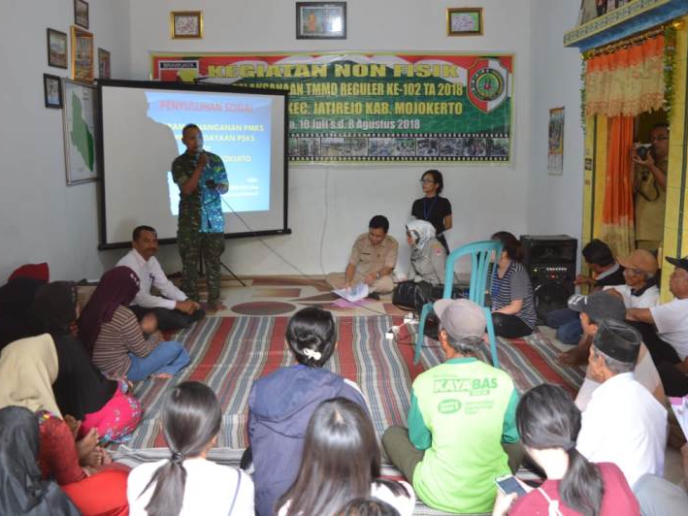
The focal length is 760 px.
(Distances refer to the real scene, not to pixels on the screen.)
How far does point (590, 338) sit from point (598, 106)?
1.75m

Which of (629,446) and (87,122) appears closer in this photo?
(629,446)

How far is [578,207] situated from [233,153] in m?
3.08

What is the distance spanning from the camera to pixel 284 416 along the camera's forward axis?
2327 millimetres

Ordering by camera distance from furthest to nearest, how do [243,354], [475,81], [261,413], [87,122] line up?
1. [475,81]
2. [87,122]
3. [243,354]
4. [261,413]

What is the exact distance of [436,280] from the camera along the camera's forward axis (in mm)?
5701

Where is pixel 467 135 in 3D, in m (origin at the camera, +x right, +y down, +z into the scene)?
(1.22, -1.22, 7.56)

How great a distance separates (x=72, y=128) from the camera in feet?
18.7

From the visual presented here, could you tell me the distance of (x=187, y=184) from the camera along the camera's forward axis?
6.09 m

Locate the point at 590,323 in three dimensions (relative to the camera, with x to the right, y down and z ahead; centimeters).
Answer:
(114, 30, 353)

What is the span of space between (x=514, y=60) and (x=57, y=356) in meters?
5.68

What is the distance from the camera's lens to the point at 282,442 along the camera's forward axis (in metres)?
2.33

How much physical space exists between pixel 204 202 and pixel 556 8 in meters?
3.45

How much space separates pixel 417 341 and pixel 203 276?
10.4ft

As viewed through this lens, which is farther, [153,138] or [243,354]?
[153,138]

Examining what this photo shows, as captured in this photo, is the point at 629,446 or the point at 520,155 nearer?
the point at 629,446

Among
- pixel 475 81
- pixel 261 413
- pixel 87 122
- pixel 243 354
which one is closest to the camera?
pixel 261 413

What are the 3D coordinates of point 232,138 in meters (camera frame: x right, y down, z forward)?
(-1.03, -1.10, 6.95)

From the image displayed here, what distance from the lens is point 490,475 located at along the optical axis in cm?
259

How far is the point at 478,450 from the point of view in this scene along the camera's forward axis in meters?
2.52

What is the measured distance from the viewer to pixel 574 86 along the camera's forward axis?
6.20m

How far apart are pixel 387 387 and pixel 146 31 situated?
15.5 feet

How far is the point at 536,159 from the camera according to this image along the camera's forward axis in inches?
288
